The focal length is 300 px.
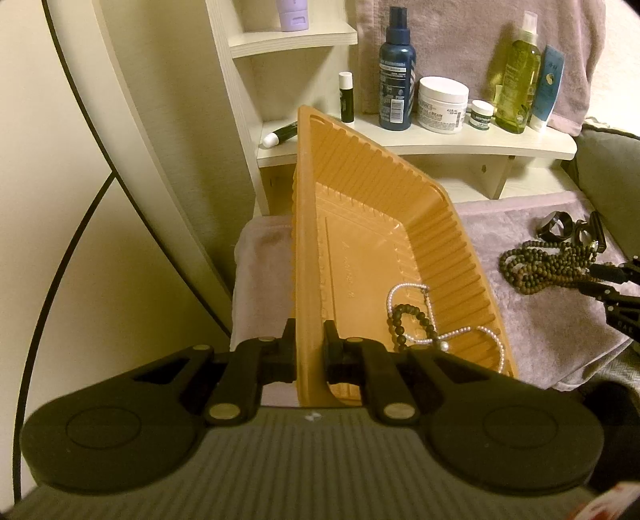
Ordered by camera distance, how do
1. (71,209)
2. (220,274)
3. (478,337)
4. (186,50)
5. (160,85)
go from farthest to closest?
(220,274) > (160,85) > (186,50) > (71,209) > (478,337)

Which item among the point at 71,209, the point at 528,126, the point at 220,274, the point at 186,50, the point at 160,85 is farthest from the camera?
the point at 220,274

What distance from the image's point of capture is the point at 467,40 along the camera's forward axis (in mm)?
271

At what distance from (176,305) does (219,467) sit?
532 millimetres

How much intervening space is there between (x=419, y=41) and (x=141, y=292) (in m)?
0.521

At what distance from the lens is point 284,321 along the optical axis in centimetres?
30.3

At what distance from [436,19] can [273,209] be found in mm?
332

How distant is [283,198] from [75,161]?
283 millimetres

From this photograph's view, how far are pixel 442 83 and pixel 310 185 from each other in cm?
27.0

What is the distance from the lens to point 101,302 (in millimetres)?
301

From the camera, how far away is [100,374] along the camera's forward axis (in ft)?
0.888

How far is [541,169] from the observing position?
444 millimetres

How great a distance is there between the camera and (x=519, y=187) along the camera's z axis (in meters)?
0.412

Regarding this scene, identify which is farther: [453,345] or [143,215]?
[143,215]

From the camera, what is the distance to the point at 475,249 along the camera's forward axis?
333 mm

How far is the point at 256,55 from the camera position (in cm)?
30.2

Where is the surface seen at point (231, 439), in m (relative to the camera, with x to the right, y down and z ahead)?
(-0.017, 0.038, 0.051)

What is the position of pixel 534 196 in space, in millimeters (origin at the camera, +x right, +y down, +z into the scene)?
(361, -94, 389)

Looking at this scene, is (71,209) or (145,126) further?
(145,126)

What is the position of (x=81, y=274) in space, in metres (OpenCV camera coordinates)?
(-0.274, 0.024, 0.269)

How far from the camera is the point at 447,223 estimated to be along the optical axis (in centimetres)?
31.3

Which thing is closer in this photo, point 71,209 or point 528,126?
point 71,209

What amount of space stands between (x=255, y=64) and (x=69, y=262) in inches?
12.68
